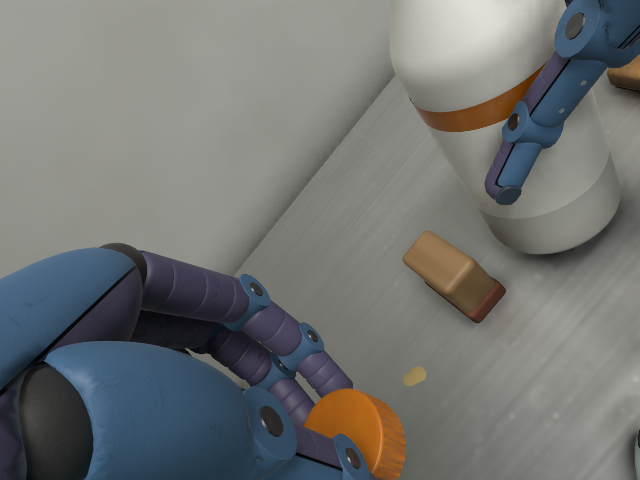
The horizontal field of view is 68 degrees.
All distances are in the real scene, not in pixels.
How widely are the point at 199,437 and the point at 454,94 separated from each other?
160 mm

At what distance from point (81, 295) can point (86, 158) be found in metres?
0.33

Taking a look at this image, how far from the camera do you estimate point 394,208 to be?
0.38 meters

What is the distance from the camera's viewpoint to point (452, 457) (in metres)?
0.26

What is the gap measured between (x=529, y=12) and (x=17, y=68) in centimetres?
33.8

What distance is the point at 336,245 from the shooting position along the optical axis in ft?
1.33

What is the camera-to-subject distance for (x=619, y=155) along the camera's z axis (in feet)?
0.93

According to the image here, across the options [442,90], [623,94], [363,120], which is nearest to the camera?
[442,90]

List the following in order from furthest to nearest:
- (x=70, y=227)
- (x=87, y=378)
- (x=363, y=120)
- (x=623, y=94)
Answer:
(x=363, y=120), (x=70, y=227), (x=623, y=94), (x=87, y=378)

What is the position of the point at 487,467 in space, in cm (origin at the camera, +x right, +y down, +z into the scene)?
(8.8, 11.9, 24.8)

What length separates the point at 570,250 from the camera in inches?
10.80

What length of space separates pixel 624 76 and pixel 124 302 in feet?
1.03

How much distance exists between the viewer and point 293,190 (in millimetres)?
490

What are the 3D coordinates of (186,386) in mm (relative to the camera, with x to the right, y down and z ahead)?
(-26, 29, 92)

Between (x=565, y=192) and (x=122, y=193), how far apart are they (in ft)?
1.12

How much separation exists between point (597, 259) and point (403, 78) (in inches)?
6.05

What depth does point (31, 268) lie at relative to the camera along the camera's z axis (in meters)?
0.10

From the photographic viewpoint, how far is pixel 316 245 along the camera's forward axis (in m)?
0.42

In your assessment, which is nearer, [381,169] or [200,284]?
[200,284]

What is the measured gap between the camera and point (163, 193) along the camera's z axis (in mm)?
427

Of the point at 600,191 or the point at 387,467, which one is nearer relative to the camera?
the point at 387,467

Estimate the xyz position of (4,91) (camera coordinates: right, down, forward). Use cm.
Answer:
(-22.7, -10.7, 34.0)

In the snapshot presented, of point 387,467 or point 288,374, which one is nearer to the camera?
point 387,467
